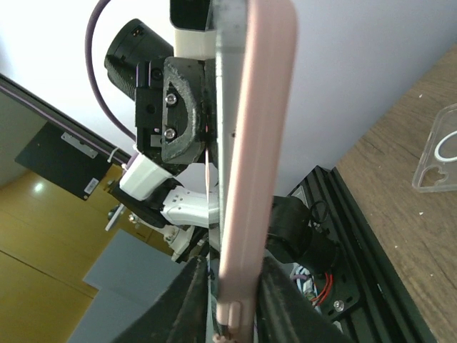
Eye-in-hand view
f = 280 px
Operator: Estimate the vertical offset, in the gripper's own frame, from the end-effector axis to the pink-cased phone at x=272, y=18. Roughly is fine.
Robot: 76 mm up
Operator: please estimate depth for the pink-cased phone at x=272, y=18
Roughly is fine.
Robot: 56 mm
